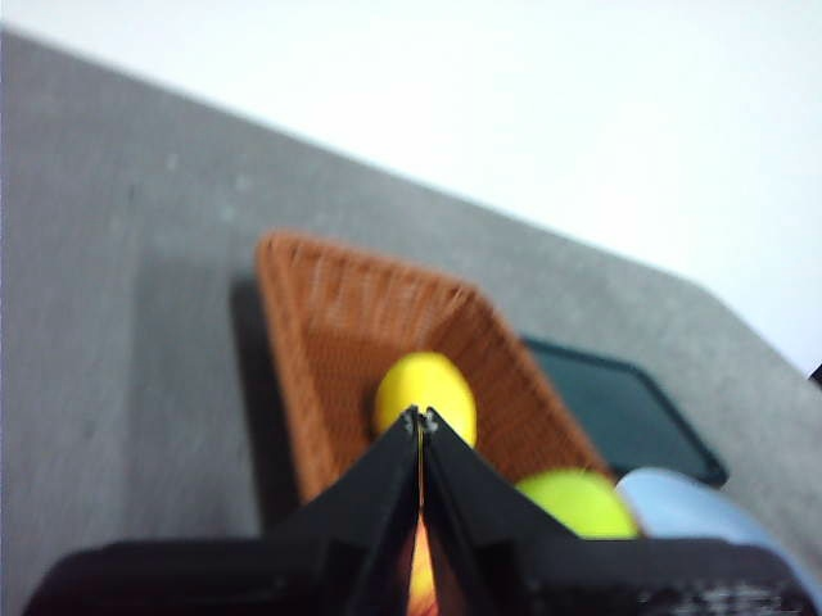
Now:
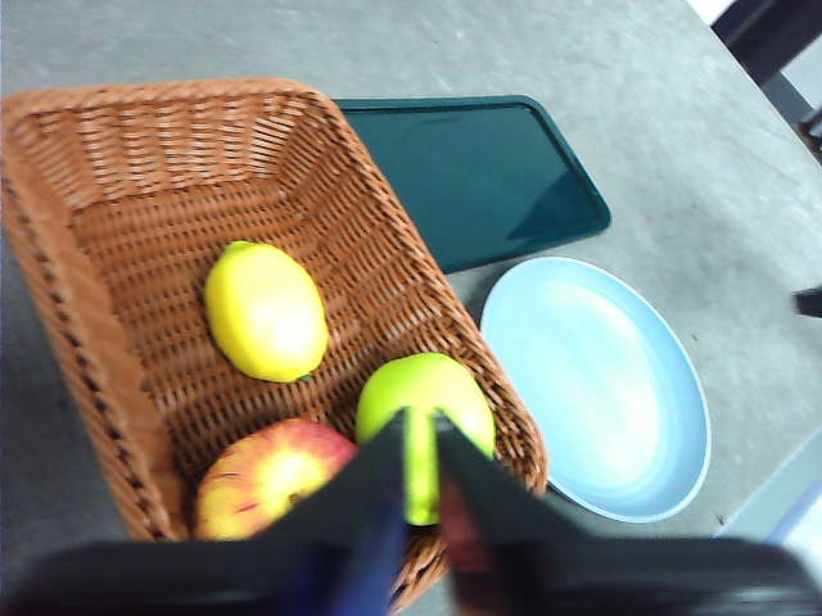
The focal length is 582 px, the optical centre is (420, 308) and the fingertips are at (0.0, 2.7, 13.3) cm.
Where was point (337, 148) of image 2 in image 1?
[487, 330]
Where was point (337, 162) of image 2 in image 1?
[485, 341]
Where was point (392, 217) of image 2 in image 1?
[529, 379]
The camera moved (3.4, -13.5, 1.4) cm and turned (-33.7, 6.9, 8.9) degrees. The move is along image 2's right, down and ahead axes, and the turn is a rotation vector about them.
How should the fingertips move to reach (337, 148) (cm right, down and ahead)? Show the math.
Match in image 1: (487, 330)
Lens distortion: small
With the camera's turn undone = (487, 330) rotated by (33.7, -6.9, -8.9) degrees = (393, -54)
Parallax in y = -54 − 148 = -202 px
Pixels from centre = -54 − 308 = -362 px
Depth = (focal length × move down − pixels from centre × move ahead) ÷ parallax = (582 × (-13.5) − (-362) × 1.4) ÷ (-202) = (-7857 − (-506.8)) ÷ (-202) = -7350.2 ÷ (-202) = 36.4 cm
Right of the camera = (x − centre x) × depth ÷ focal length = (337 − 420) × 36.4 ÷ 582 = -5.2 cm
Down from the camera = (y − centre y) × depth ÷ focal length = (148 − 308) × 36.4 ÷ 582 = -10.0 cm
From the fingertips = (right, down, depth) − fingertips = (-5.2, -10.0, 36.4) − (0.0, 2.7, 13.3) = (-5.2, -12.7, 23.1) cm
Would the fingertips close on that exact spot? no
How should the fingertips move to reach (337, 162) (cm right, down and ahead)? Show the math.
Match in image 1: (485, 341)
Lens distortion: small
With the camera's turn undone = (485, 341) rotated by (33.7, -6.9, -8.9) degrees = (392, -39)
Parallax in y = -39 − 162 = -201 px
Pixels from centre = -39 − 308 = -347 px
Depth = (focal length × move down − pixels from centre × move ahead) ÷ parallax = (582 × (-13.5) − (-347) × 1.4) ÷ (-201) = (-7857 − (-485.8)) ÷ (-201) = -7371.2 ÷ (-201) = 36.7 cm
Right of the camera = (x − centre x) × depth ÷ focal length = (337 − 420) × 36.7 ÷ 582 = -5.2 cm
Down from the camera = (y − centre y) × depth ÷ focal length = (162 − 308) × 36.7 ÷ 582 = -9.2 cm
From the fingertips = (right, down, depth) − fingertips = (-5.2, -9.2, 36.7) − (0.0, 2.7, 13.3) = (-5.2, -11.9, 23.4) cm
Would the fingertips close on that exact spot? no
